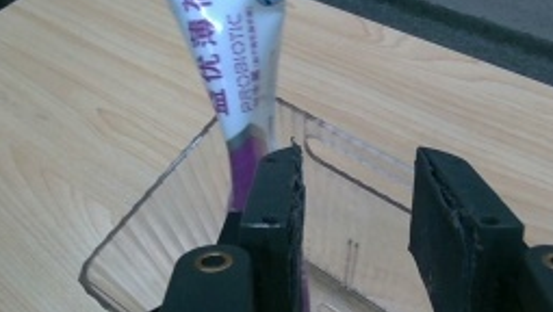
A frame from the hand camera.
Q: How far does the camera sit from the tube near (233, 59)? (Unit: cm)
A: 13.9
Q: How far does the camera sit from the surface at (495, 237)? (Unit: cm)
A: 6.7
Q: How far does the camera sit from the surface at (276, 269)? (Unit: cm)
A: 7.4
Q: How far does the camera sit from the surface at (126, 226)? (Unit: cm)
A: 15.8
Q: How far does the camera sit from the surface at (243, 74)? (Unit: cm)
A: 14.1
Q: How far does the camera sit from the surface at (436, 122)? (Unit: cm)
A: 31.0
